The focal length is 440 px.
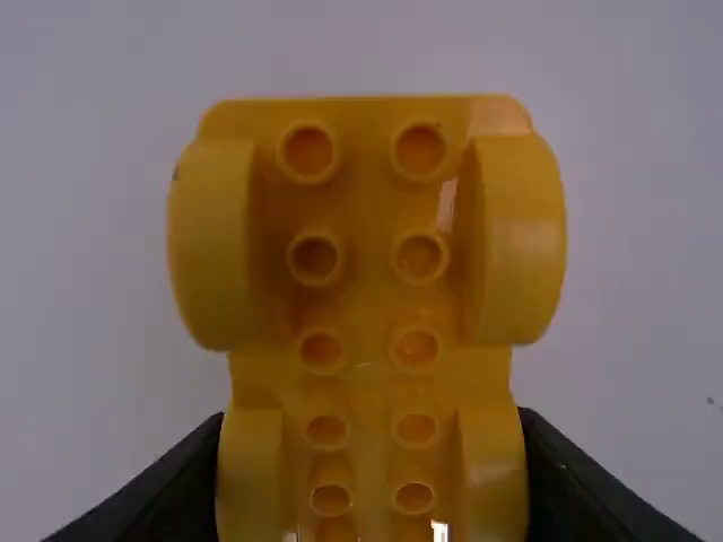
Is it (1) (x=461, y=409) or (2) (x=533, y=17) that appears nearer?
(1) (x=461, y=409)

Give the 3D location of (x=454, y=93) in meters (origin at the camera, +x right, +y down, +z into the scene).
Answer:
(0.033, -0.071, 0.171)

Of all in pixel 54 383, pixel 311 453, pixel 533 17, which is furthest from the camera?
pixel 54 383

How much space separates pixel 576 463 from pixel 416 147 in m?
0.055

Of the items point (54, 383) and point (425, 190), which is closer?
point (425, 190)

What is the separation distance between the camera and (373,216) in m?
0.070

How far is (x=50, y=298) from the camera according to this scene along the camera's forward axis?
0.186 m

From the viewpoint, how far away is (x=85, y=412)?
197mm

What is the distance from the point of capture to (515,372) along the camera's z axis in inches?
7.64

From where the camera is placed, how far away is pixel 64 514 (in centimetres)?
20.7

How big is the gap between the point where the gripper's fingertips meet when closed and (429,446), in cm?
1.7

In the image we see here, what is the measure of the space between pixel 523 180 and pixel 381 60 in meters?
0.128

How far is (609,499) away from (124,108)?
0.645ft

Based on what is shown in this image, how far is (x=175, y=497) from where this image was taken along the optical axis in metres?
0.066

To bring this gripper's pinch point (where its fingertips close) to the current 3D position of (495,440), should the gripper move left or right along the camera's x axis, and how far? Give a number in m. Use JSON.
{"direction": "right", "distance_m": 0.021}

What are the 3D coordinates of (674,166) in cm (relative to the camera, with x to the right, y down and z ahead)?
(12.4, -4.4, 17.8)

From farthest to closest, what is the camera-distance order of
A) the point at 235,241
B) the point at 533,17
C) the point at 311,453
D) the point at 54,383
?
1. the point at 54,383
2. the point at 533,17
3. the point at 311,453
4. the point at 235,241

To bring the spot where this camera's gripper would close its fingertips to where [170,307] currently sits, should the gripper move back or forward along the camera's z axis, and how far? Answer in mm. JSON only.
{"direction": "forward", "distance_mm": 93}

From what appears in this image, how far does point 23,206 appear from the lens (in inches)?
7.04

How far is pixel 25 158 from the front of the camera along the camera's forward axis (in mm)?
175

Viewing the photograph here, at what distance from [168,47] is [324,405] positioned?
6.23 inches

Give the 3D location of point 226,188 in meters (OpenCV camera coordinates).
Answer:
(-0.020, -0.012, 0.061)

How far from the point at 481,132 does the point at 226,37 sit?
0.459ft

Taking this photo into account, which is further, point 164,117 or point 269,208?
point 164,117

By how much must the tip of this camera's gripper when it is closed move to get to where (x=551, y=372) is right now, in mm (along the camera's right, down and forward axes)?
(79, 8, 100)

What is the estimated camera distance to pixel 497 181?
0.204ft

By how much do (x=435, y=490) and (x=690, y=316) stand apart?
0.167 meters
